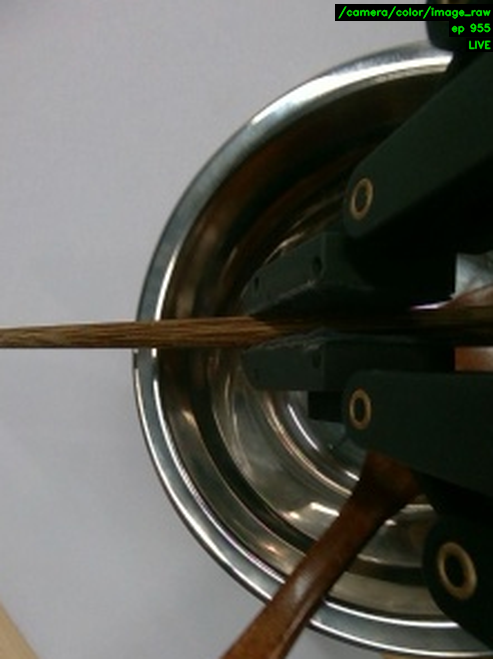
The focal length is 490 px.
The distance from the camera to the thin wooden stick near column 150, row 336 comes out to 4.3 inches.
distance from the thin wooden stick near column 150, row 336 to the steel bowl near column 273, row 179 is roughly 2.4 inches
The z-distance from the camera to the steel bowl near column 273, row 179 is 5.5 inches.
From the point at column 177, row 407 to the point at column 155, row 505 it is 2.7 inches.
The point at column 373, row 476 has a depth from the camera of 3.5 inches.
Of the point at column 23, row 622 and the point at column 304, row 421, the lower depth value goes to the point at column 304, row 421.
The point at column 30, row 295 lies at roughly 8.8 inches from the camera.
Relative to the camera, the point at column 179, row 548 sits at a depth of 6.7 inches.
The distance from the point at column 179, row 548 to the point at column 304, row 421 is 2.6 inches.
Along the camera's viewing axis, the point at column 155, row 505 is 7.0 inches out.
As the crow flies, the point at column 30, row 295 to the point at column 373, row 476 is 7.3 inches.
